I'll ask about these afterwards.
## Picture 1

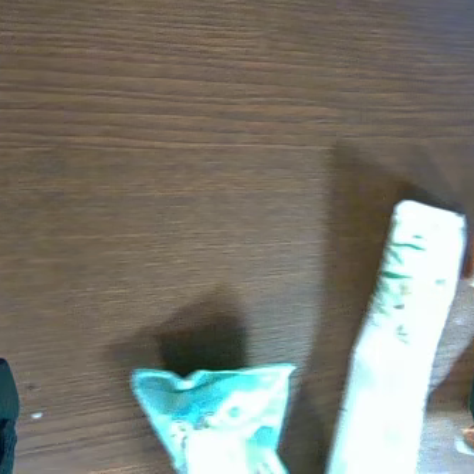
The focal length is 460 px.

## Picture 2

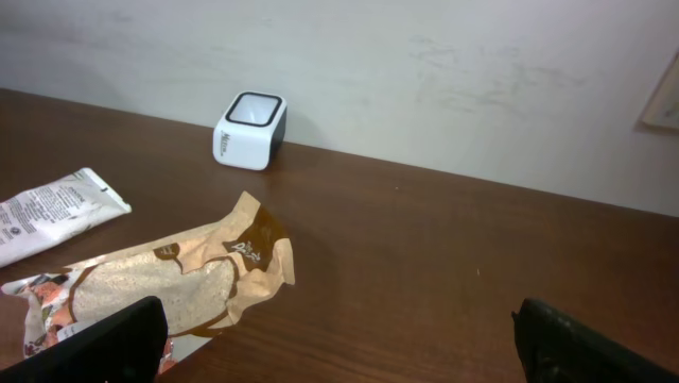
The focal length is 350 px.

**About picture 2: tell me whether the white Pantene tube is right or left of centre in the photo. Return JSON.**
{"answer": "left"}

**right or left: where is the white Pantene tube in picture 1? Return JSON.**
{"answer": "right"}

